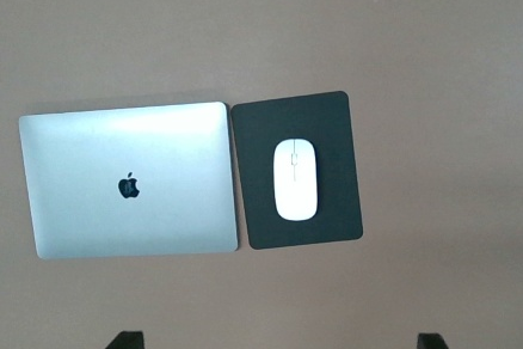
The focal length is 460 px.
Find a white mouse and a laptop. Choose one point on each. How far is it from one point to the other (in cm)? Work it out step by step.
White mouse: pixel (296, 200), depth ≈ 63.1 cm
Laptop: pixel (134, 182), depth ≈ 65.7 cm
Offset in the image plane ≈ 23.3 cm
Depth offset = 65.7 - 63.1 = 2.6 cm
Straight-line distance = √(offset in the image plane² + depth offset²) = √(23.3² + 2.6²) = 23.4 cm
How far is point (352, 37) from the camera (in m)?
0.62
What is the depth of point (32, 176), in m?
0.67
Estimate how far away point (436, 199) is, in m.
0.65
